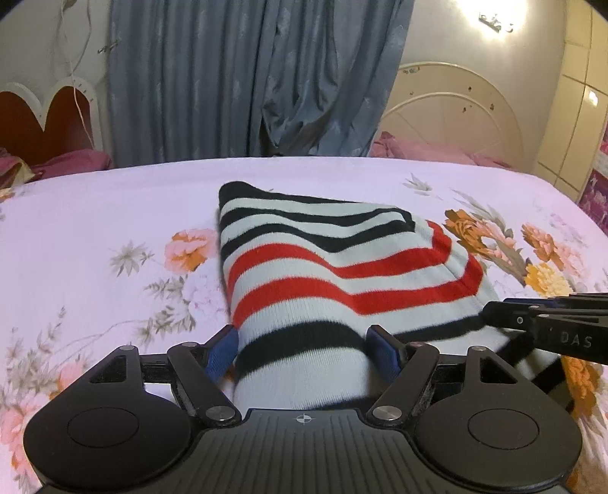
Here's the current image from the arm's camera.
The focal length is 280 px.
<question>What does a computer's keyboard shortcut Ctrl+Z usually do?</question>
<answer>It usually undoes the last action.</answer>
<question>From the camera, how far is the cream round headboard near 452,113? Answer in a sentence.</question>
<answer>Its depth is about 1.47 metres.</answer>
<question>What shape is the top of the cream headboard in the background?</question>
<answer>Its top is a rounded arch.</answer>
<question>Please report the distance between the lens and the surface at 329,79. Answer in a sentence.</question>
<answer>The surface at 329,79 sits about 1.09 metres away.</answer>
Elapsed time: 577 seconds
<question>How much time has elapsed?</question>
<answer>577 seconds have elapsed.</answer>
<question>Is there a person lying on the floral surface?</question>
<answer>No, nobody is lying on it.</answer>
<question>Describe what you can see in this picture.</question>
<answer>A striped cloth in white, black and red is bunched up on a pale floral surface in front of a black gripper, with grey-blue curtains and a curved cream headboard behind.</answer>
